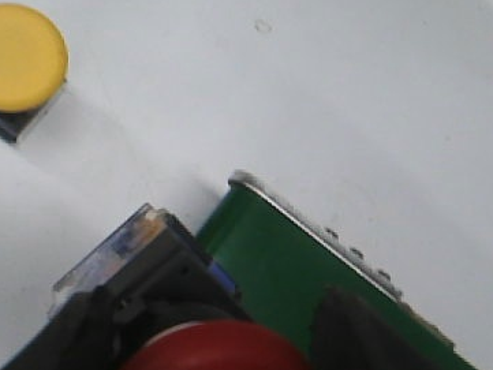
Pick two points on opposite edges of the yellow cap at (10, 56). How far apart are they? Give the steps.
Actual size ≈ 3.7 cm
Edges: (10, 4), (10, 112)
Apparent size = 112 - 4 = 108 px
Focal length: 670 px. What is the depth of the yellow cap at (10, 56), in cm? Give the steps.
Depth = focal length · actual size / apparent size = 670 · 3.7 / 108 = 23.0 cm
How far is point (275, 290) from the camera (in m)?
0.25
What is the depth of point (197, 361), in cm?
10.6
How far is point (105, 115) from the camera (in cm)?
31.5
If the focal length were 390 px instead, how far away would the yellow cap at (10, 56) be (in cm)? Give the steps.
Depth = focal length · actual size / apparent size = 390 · 3.7 / 108 = 13.4 cm
